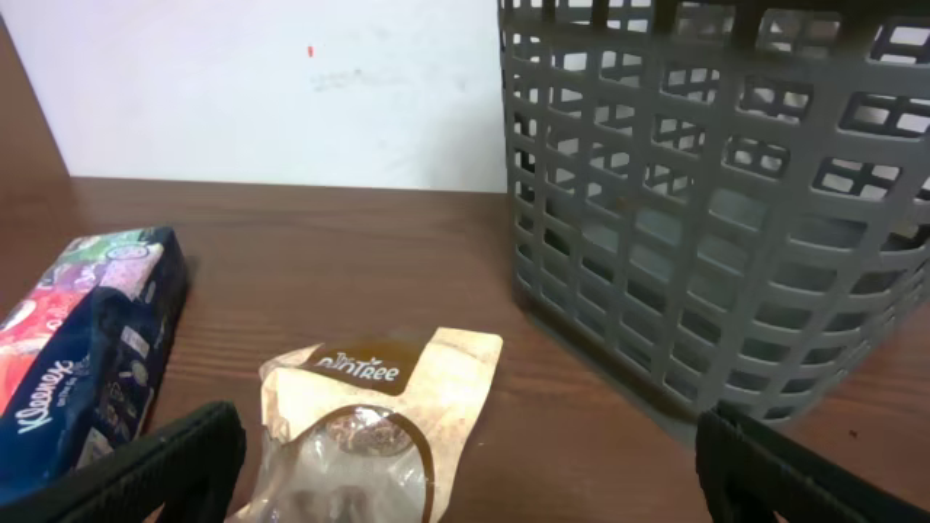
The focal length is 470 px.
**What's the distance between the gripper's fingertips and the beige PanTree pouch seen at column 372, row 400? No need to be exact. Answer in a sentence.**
From the end effector fingertips to the beige PanTree pouch seen at column 372, row 400 it is 0.18 m.

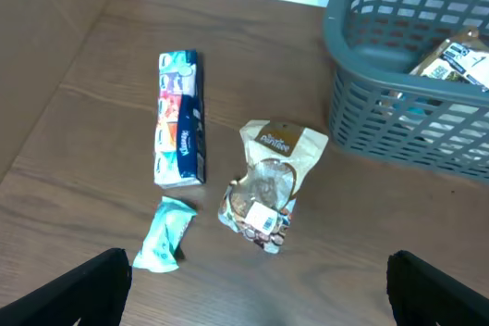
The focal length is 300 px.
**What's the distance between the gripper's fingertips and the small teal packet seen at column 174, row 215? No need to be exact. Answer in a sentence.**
From the end effector fingertips to the small teal packet seen at column 174, row 215 it is 0.41 m.

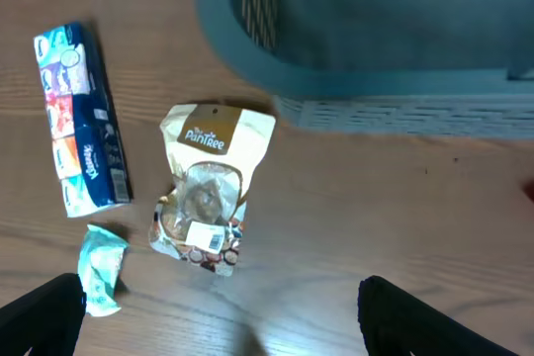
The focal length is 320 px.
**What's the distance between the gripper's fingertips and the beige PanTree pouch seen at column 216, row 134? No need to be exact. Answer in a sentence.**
From the end effector fingertips to the beige PanTree pouch seen at column 216, row 134 it is 0.32 m.

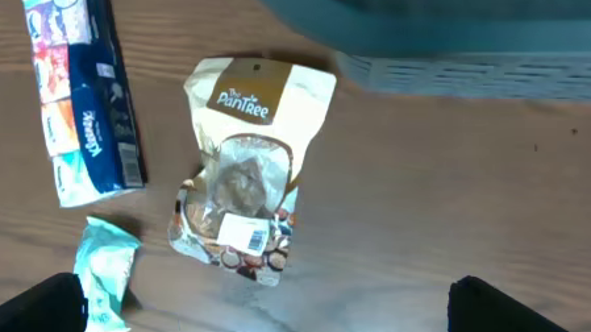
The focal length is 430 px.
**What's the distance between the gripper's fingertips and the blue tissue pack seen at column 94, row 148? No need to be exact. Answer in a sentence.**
From the end effector fingertips to the blue tissue pack seen at column 94, row 148 it is 0.37 m.

